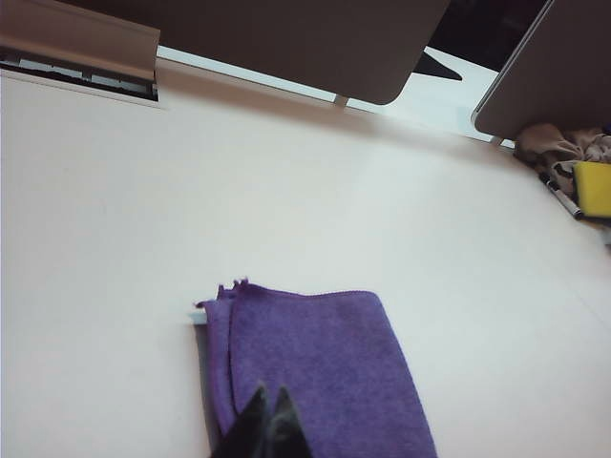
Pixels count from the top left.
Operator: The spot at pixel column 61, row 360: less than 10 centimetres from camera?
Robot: no
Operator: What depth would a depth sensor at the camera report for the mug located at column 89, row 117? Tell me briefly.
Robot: I can't see the mug here.
